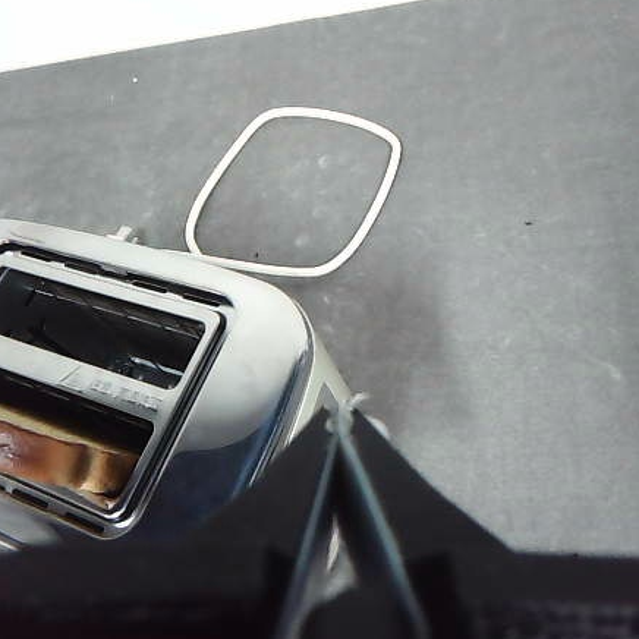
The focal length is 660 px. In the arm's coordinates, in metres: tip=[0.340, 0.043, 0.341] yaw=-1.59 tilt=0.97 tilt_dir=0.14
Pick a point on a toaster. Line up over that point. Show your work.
Toaster: at (164, 353)
Where the gripper would land: (459, 624)
Error right in the image ≈ -0.141 m
Error up in the image ≈ 0.118 m
Image right, in the arm's axes = (cos(yaw), sin(yaw)) = (cos(-1.59), sin(-1.59)) = (-0.019, -1.000)
Image up, in the arm's axes = (-sin(yaw), cos(yaw)) = (1.000, -0.019)
Move = error right × image right + error up × image up = -0.141 × (-0.019, -1.000) + 0.118 × (1.000, -0.019) = (0.121, 0.139) m
Goal = tip + move = (0.340, 0.043) + (0.121, 0.139) = (0.461, 0.182) m
Distance to move = √(0.121² + 0.139²) = 0.184 m
Lined up already (within 0.02 m)? 0.184 ≥ 0.02, so no
